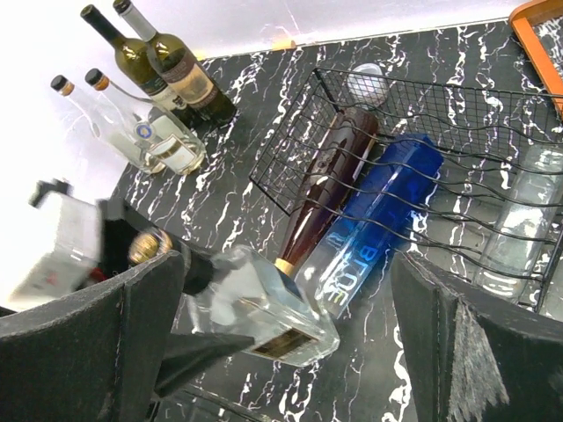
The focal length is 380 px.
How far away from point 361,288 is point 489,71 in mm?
408

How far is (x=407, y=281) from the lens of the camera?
4.91 inches

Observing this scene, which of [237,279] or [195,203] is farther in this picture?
[195,203]

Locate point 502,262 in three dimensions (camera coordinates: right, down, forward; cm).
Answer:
(24.5, 5.7, 40.3)

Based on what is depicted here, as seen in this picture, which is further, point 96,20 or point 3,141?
point 3,141

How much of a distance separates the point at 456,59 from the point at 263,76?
1.321ft

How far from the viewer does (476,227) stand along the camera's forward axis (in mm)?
498

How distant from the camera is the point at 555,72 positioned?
51.6 centimetres

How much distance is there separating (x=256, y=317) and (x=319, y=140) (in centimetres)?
46.0

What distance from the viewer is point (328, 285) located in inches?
19.50

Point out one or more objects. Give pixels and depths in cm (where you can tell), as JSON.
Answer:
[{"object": "low black wire rack", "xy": [479, 109]}, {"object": "blue bottle", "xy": [383, 202], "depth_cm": 50.7}, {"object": "black white-veined table", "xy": [374, 357], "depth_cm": 48.7}, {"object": "clear bottle", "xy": [524, 221]}, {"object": "dark maroon bottle", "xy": [330, 185], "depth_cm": 56.0}]

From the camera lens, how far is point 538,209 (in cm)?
40.7

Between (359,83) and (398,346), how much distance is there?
433 mm

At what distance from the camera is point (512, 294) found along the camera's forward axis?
1.287 feet

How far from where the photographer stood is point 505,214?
1.406 ft

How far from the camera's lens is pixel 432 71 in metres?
0.647

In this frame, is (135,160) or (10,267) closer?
(10,267)

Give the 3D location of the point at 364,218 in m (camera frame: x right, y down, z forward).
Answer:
(0.112, 0.010, 0.505)
